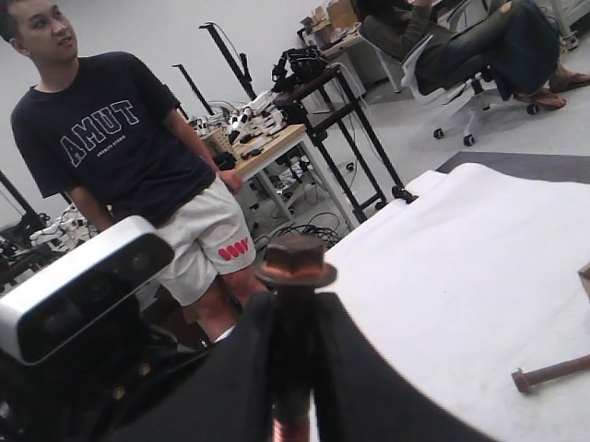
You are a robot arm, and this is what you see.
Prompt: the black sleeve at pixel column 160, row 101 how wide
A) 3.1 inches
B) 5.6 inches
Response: A

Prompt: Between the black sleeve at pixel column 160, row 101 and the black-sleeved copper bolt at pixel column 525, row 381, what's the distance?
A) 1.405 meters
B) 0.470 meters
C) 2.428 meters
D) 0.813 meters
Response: A

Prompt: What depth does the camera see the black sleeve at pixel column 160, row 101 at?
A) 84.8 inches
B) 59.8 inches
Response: B

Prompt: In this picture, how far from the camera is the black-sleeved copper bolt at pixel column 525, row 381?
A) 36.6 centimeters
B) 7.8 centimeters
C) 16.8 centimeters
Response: A

